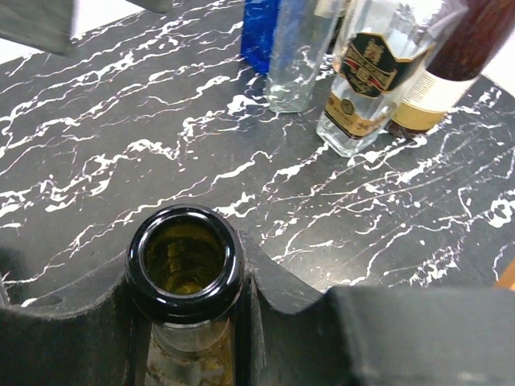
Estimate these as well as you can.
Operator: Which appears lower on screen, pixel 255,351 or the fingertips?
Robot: pixel 255,351
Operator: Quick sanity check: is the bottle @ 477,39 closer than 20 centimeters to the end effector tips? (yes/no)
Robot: no
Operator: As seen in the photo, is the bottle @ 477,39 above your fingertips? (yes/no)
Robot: yes
